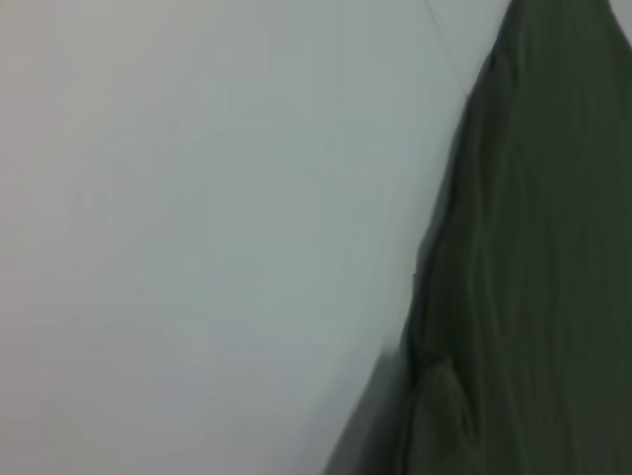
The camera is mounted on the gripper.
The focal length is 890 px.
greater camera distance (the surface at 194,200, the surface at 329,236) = surface at 329,236
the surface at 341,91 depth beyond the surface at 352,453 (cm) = 3.4
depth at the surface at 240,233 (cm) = 19.7
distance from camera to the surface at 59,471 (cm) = 14.2
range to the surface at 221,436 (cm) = 17.8
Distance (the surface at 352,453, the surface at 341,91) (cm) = 10.0
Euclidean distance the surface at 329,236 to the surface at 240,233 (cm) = 4.0
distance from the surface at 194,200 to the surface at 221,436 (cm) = 4.8
